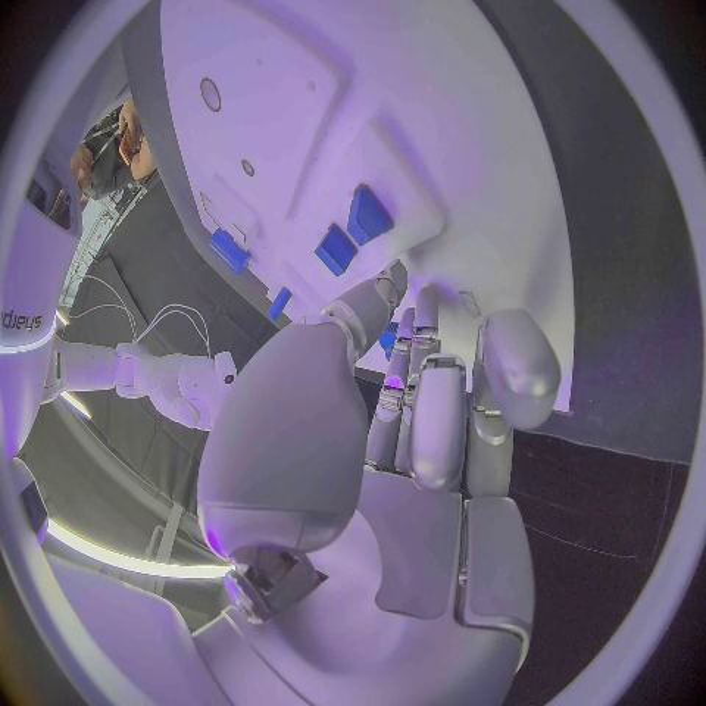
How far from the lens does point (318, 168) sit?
0.310ft

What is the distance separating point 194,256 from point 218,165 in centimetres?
135.1

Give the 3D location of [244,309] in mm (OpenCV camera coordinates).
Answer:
(-711, -231, 1156)

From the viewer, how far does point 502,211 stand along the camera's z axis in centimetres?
6.1

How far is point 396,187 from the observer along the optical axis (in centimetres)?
8.0

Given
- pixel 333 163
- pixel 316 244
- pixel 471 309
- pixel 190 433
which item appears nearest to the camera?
pixel 333 163

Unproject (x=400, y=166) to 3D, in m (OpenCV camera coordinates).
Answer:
(0.019, -0.065, 0.072)

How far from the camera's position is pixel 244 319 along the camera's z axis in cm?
115.2

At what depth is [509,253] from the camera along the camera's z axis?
0.074 metres

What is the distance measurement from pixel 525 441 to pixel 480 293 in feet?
2.634

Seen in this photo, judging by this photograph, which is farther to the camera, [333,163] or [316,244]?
[316,244]

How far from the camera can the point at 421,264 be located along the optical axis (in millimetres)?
116

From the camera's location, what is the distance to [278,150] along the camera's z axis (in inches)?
3.55

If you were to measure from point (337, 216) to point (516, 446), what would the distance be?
88.2 centimetres

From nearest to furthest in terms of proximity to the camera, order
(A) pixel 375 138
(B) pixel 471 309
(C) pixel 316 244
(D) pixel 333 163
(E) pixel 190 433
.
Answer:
(A) pixel 375 138, (D) pixel 333 163, (B) pixel 471 309, (C) pixel 316 244, (E) pixel 190 433

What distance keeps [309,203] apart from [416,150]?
0.083 meters

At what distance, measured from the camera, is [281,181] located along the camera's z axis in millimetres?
111

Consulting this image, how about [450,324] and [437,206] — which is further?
[450,324]

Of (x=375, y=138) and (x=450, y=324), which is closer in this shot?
(x=375, y=138)

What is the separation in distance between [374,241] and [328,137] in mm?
55

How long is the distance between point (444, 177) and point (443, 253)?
0.039 meters

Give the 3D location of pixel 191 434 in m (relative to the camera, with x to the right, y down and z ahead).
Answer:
(-1.026, 0.400, 0.968)

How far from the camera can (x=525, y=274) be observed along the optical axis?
0.076m
